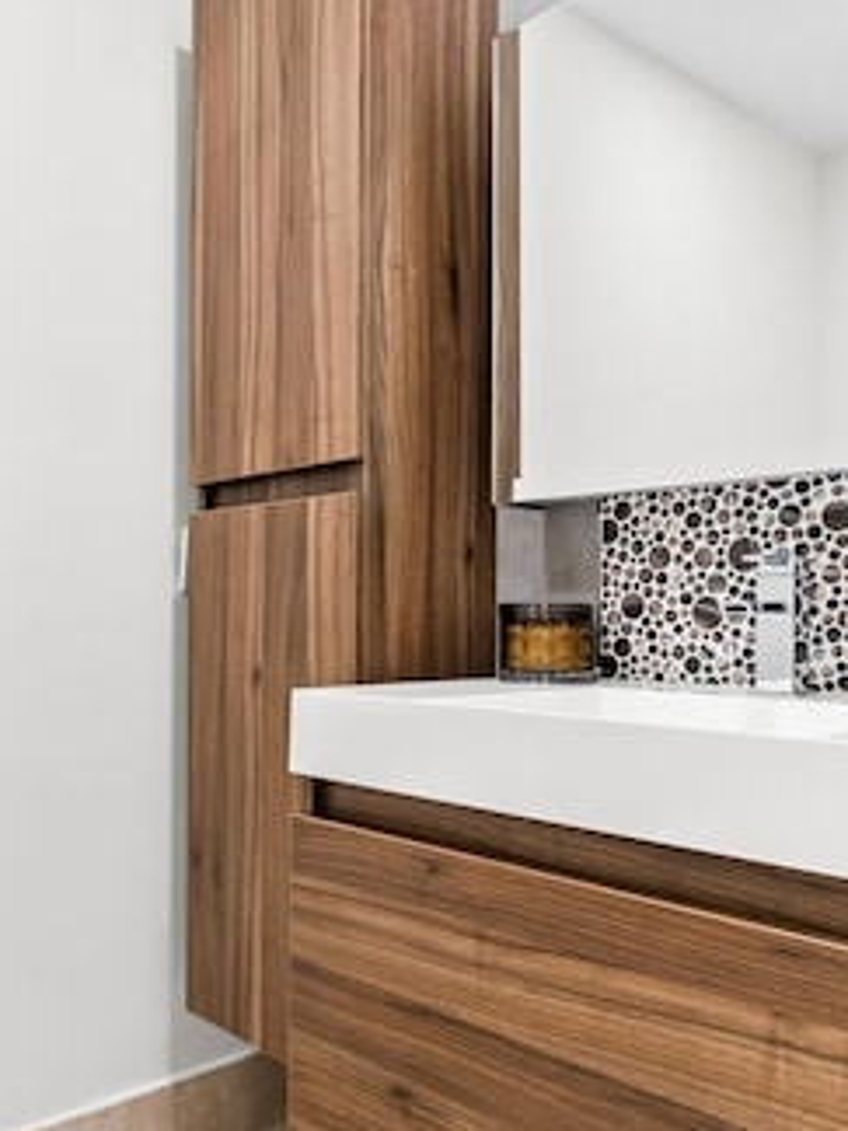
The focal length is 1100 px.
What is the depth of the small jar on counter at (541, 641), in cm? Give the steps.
Opposite edges: (498, 641), (597, 641)
Real size ≈ 12.8 cm
Size in pixels = 597 − 498 = 99 px
Depth = focal length × real size ÷ size in pixels = 1100 × 12.8 ÷ 99 = 142.2 cm
